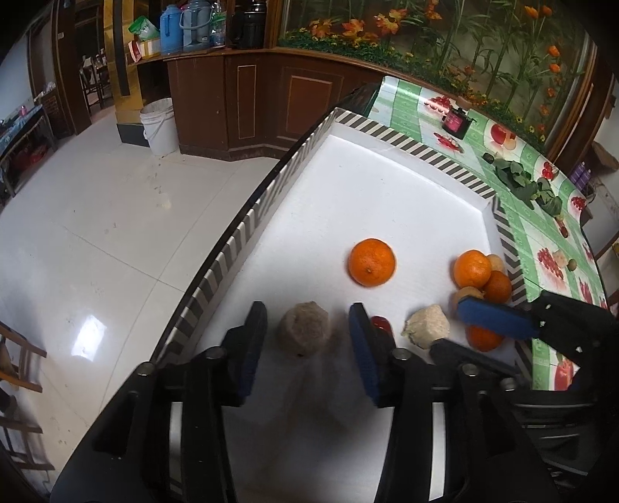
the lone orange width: 3.1 centimeters
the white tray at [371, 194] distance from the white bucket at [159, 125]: 167.2 centimeters
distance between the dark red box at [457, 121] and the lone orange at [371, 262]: 46.6 centimeters
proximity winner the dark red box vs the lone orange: The lone orange
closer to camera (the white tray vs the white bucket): The white tray
